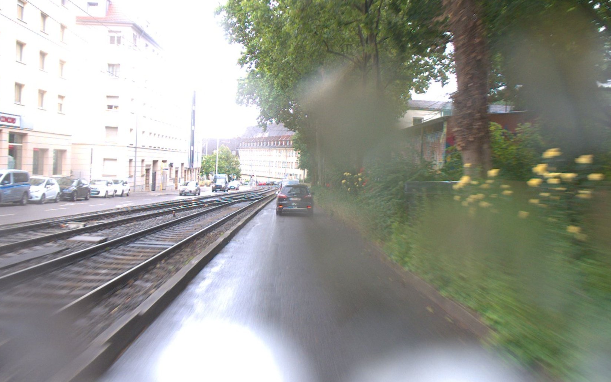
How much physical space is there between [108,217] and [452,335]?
18748mm

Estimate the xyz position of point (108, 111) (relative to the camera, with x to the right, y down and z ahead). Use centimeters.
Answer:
(-1916, -737, 5761)

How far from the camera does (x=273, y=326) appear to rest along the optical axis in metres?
7.31

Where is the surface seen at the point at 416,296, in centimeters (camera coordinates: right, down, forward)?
(171, 155, 929)

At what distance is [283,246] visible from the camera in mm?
15721

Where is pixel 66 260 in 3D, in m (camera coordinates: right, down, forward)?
(-4.89, 1.36, 12.13)

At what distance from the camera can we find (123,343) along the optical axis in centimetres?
595

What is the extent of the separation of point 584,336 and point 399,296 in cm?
427

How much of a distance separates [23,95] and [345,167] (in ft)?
82.3

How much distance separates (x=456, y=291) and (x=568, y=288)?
1.41 meters

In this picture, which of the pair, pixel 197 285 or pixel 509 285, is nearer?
pixel 509 285

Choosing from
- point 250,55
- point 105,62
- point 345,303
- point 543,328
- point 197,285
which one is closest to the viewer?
point 543,328

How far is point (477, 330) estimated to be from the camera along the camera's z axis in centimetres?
665

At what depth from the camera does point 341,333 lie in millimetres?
7029

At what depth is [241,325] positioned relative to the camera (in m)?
7.30

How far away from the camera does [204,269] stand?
10.9m

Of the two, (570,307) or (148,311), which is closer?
(570,307)

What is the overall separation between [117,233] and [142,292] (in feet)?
28.8

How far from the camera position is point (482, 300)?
6.84 m

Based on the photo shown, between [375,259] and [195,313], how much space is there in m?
6.17

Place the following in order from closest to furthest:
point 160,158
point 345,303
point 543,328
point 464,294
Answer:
point 543,328, point 464,294, point 345,303, point 160,158

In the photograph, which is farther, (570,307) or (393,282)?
(393,282)

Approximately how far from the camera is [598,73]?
1969 cm
